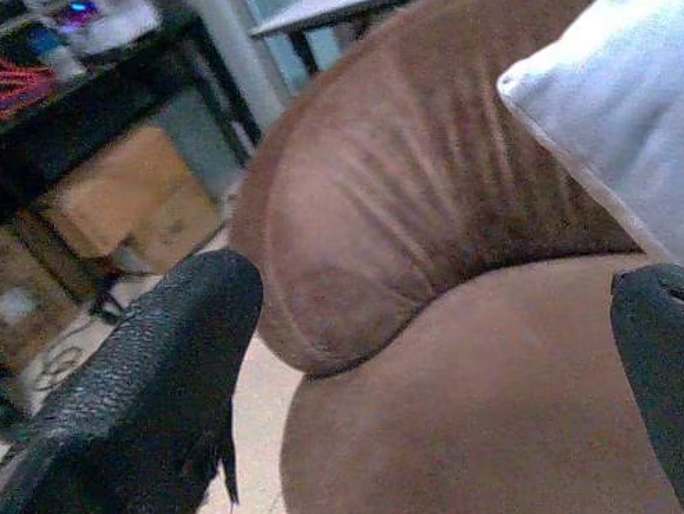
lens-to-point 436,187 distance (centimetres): 74
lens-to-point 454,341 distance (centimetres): 70
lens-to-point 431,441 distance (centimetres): 59
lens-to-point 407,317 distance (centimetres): 78
